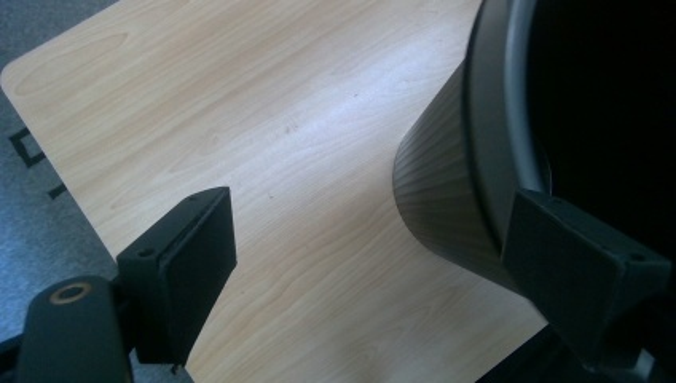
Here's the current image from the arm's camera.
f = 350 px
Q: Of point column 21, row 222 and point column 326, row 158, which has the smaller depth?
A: point column 326, row 158
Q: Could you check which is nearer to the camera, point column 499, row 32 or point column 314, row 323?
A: point column 499, row 32
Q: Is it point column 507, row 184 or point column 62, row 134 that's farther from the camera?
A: point column 62, row 134
